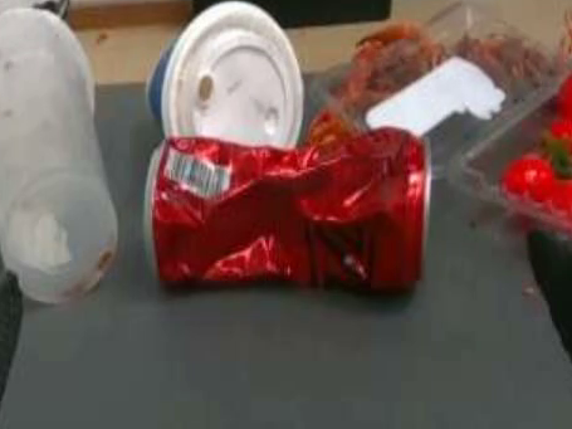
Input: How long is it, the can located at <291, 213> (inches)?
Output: 5
